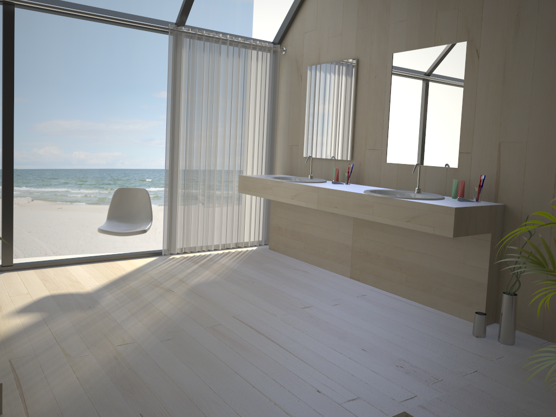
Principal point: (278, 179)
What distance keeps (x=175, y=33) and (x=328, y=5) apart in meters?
1.42

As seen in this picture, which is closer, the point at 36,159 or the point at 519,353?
the point at 519,353

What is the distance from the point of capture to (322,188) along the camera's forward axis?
12.1 feet

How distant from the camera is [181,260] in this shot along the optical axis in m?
4.36

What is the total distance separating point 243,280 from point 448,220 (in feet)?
5.65

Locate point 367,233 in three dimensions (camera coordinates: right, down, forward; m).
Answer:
(0.71, 0.43, 3.85)

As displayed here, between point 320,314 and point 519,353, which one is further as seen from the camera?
point 320,314

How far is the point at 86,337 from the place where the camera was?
102 inches

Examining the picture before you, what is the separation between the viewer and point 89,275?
3.76 meters

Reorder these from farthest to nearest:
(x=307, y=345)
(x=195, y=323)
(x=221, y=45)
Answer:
1. (x=221, y=45)
2. (x=195, y=323)
3. (x=307, y=345)

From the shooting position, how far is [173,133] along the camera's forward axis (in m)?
4.40

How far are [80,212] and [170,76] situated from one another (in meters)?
10.7

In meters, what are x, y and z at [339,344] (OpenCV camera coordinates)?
(0.34, 0.91, 2.66)

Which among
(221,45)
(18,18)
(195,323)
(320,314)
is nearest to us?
(195,323)

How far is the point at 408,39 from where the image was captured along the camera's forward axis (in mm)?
3675

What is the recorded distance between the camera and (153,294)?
3.37 meters

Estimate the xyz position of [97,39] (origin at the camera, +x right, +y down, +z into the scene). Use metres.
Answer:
(-5.07, -3.93, 13.50)

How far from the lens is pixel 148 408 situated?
1.94 m

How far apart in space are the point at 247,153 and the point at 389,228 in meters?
1.74

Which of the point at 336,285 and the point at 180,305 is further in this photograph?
the point at 336,285

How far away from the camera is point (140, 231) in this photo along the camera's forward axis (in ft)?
11.9

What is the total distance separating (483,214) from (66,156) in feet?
41.7

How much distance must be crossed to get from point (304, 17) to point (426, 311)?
2.96 metres
